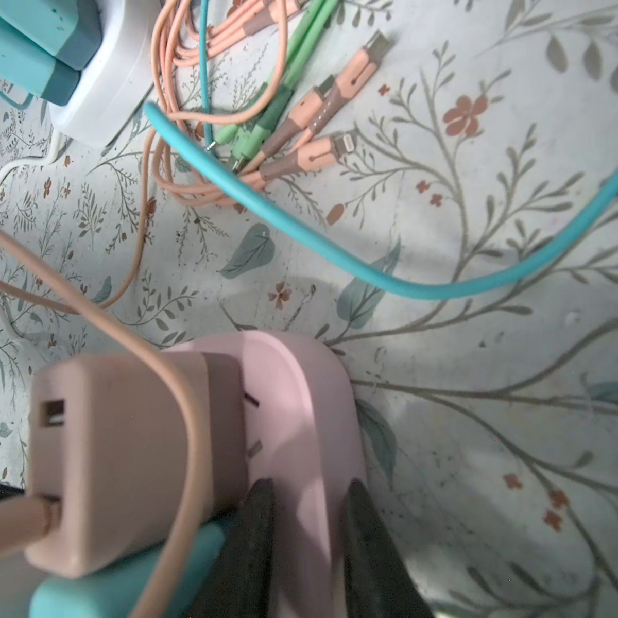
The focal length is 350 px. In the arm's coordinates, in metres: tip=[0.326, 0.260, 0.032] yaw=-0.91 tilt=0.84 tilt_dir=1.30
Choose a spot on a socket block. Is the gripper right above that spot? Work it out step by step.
Socket block: at (304, 407)
Spot straight below the gripper: (306, 498)
Gap right in the picture ≈ 0.001 m
Gap up in the picture ≈ 0.023 m
Picture right, in the arm's axes = (cos(yaw), sin(yaw)) = (cos(-0.91), sin(-0.91)) = (0.614, -0.790)
Picture up, in the arm's axes = (-sin(yaw), cos(yaw)) = (0.790, 0.614)
Move = gap right × picture right + gap up × picture up = 0.001 × (0.614, -0.790) + 0.023 × (0.790, 0.614) = (0.019, 0.013) m
Target = tip + move = (0.326, 0.260) + (0.019, 0.013) = (0.345, 0.273) m
Length of the move = √(0.019² + 0.013²) = 0.023 m
Lined up (within 0.02 m)? 0.023 ≥ 0.02, so no
